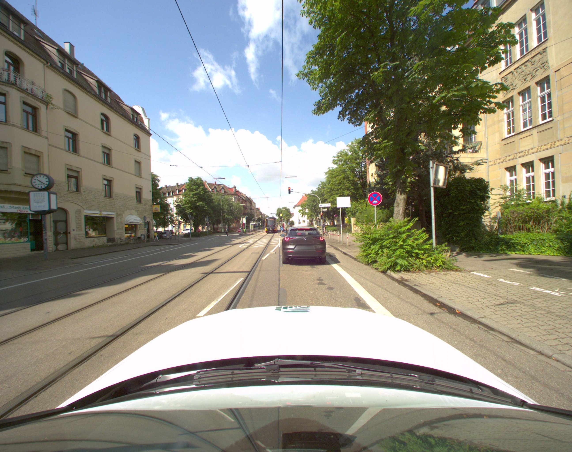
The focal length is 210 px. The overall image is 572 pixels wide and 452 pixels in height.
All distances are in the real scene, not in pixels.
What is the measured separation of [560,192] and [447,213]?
21.8ft

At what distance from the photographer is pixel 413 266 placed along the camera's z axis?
261 inches

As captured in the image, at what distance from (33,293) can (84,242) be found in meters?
18.2

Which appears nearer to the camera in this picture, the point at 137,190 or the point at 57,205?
the point at 57,205

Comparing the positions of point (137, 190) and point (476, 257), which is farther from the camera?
point (137, 190)

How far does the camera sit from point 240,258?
1040 cm

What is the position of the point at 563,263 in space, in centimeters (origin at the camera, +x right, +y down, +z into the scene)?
(795, 110, 624)

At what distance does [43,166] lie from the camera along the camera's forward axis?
15.6 metres

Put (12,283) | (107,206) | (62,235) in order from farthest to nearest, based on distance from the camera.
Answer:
(107,206), (62,235), (12,283)

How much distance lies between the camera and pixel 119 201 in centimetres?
2453

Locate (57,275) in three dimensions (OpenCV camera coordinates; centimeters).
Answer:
(-958, 205, 881)

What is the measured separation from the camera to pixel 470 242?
29.8ft

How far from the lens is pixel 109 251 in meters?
18.1

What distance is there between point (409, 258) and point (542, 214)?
30.9 feet

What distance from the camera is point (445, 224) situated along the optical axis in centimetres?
951

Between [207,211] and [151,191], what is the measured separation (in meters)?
17.4

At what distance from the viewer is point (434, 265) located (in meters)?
6.57

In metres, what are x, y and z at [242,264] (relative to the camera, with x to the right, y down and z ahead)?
(-1.94, 1.59, 8.74)

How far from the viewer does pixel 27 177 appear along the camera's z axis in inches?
573

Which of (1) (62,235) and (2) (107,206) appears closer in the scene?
(1) (62,235)

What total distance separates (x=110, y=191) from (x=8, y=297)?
881 inches

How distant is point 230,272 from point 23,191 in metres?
17.7

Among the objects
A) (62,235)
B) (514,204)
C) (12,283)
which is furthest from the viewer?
(62,235)
